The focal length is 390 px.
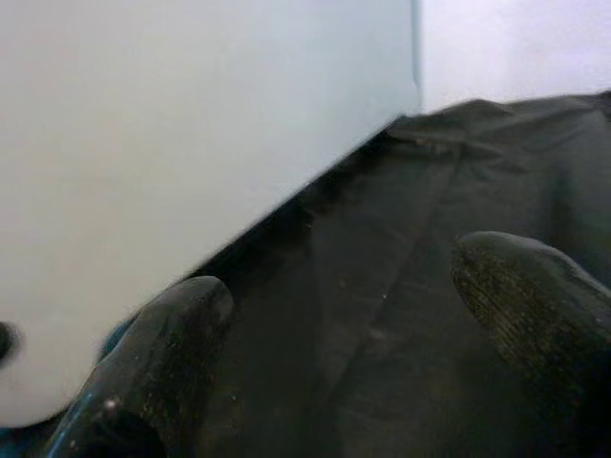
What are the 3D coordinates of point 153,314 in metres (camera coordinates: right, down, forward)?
(-0.029, 0.018, 0.075)

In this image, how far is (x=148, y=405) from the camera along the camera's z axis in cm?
6.0

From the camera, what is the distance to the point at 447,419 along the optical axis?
6.95 inches

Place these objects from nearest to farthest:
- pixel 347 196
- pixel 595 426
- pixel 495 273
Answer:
pixel 595 426, pixel 495 273, pixel 347 196

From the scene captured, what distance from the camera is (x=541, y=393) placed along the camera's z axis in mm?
69

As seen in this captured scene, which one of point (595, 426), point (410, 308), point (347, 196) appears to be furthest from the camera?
point (347, 196)

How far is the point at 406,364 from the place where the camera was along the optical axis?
0.21 metres

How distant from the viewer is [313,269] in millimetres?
292

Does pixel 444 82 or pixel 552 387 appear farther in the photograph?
pixel 444 82

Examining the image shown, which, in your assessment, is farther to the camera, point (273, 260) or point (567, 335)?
point (273, 260)

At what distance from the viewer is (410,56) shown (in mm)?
491

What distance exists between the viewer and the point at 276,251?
31.3 cm

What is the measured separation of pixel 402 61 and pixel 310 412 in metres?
0.42

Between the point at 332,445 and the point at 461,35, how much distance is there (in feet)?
1.64

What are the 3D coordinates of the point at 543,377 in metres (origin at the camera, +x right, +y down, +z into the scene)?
(0.043, 0.027, 0.068)

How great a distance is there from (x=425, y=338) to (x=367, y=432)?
0.07 metres

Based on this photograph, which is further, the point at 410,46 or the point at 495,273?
the point at 410,46

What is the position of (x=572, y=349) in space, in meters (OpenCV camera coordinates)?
(0.044, 0.021, 0.063)

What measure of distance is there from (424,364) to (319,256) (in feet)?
0.41

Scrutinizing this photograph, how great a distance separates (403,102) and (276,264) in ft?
1.00

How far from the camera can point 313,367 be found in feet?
0.68

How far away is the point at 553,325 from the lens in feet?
0.22

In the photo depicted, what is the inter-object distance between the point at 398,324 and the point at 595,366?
0.596 ft
